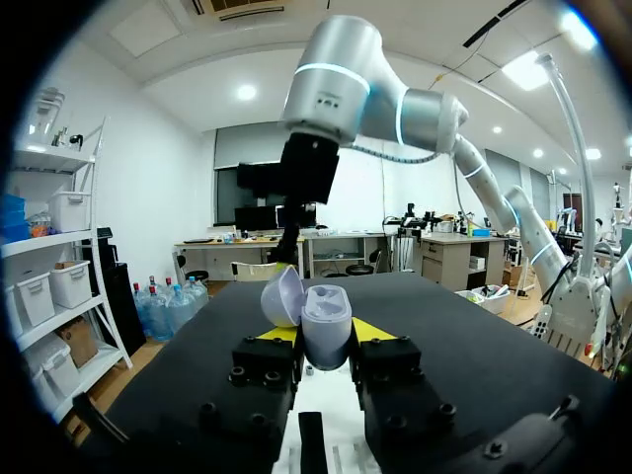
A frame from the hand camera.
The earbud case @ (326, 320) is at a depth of 9.3 cm.
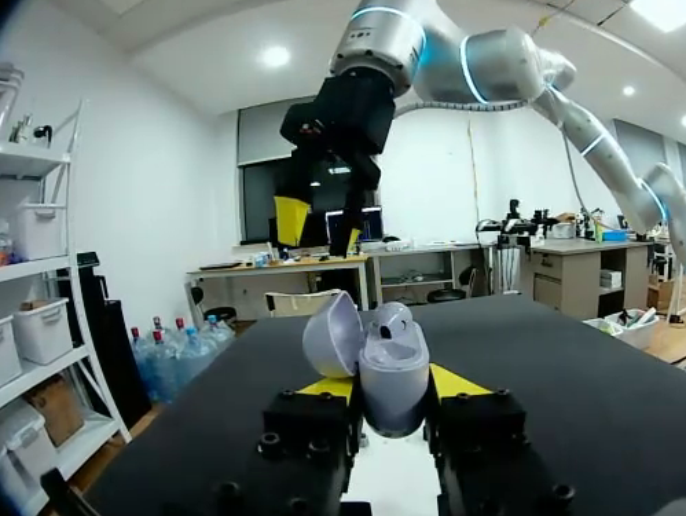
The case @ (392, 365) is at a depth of 9.3 cm.
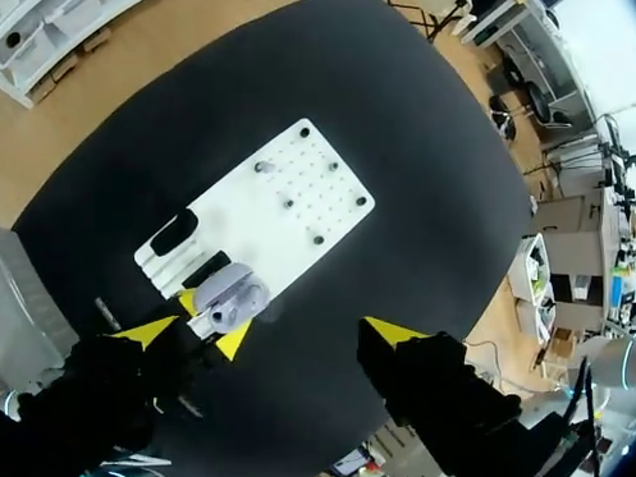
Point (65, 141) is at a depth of 80.7 cm.
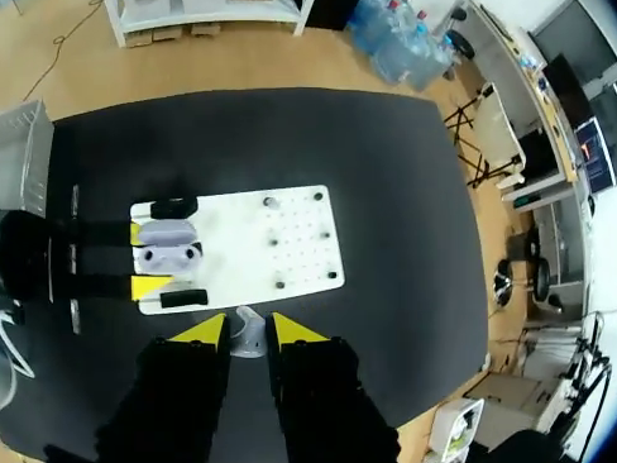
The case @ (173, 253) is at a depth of 18.7 cm.
